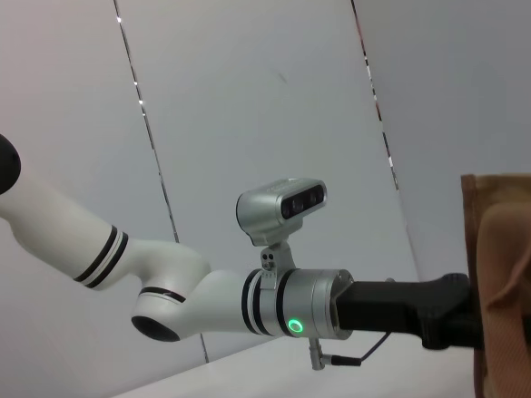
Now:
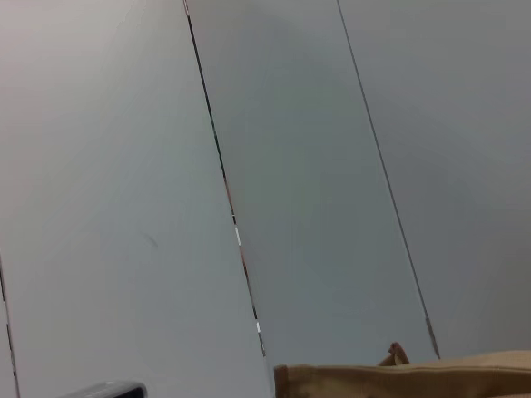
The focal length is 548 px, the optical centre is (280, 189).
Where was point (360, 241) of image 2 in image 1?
[515, 66]
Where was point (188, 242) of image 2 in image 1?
[318, 86]
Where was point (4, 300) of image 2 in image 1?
[153, 149]
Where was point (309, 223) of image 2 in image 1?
[453, 52]
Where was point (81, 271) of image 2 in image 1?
[218, 119]
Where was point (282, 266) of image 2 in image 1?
[421, 103]
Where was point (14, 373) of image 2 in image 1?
[171, 213]
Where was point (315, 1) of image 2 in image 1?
out of view
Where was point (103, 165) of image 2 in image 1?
[228, 9]
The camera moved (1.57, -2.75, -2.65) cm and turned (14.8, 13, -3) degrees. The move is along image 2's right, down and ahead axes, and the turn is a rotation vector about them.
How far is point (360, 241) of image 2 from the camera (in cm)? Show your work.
Match in image 1: (515, 66)
Lens distortion: small
With the camera's turn undone = (515, 66) rotated by (-14.8, -13, 3) degrees = (377, 222)
Parallax in y = 222 - 241 = -19 px
Pixels from centre = 222 - 189 = 33 px
Depth = (focal length × move down - pixels from centre × move ahead) / parallax = (548 × (-2.75) - 33 × (-2.65)) / (-19) = (-1507 - (-87.45)) / (-19) = -1419.55 / (-19) = 74.7 cm
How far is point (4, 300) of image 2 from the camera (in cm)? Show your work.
Match in image 1: (153, 149)
Lens distortion: small
With the camera's turn undone = (153, 149) rotated by (-14.8, -13, 3) degrees = (7, 284)
Parallax in y = 284 - 300 = -16 px
Pixels from centre = 284 - 189 = 95 px
Depth = (focal length × move down - pixels from centre × move ahead) / parallax = (548 × (-2.75) - 95 × (-2.65)) / (-16) = (-1507 - (-251.75)) / (-16) = -1255.25 / (-16) = 78.5 cm
